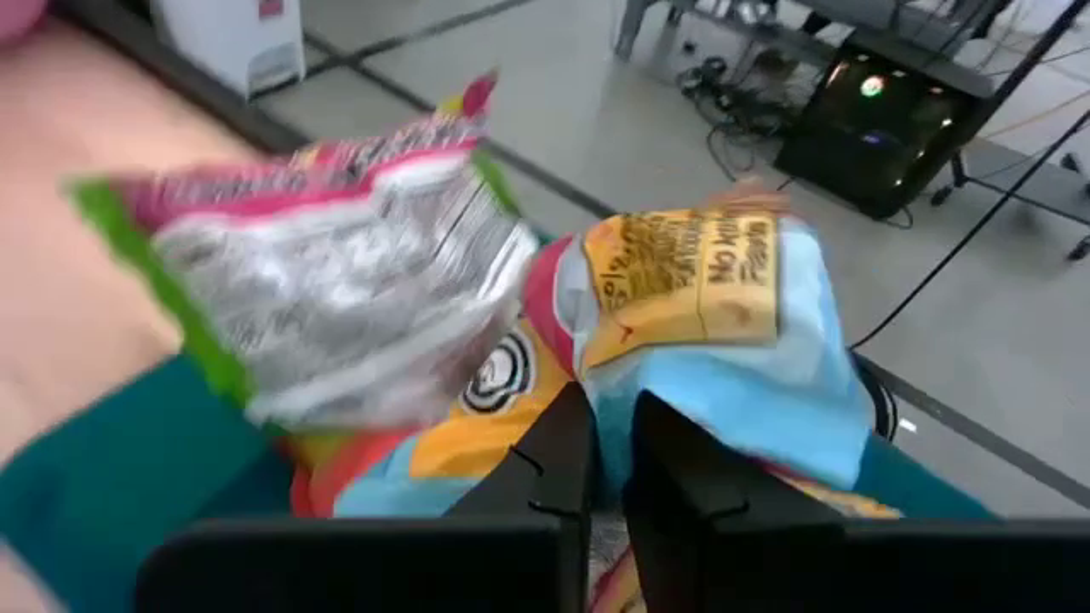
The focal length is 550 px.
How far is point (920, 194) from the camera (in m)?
2.177
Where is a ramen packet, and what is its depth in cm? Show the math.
Pixel: (678, 300)
Edge pixels: (588, 395), (836, 320)
Apparent size = √((836 − 588)² + (395 − 320)²) = 259 px
Actual size ≈ 4.4 cm
Depth = focal length × actual size / apparent size = 550 × 4.4 / 259 = 9.3 cm
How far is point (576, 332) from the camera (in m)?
0.106
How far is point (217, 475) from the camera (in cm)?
19.7
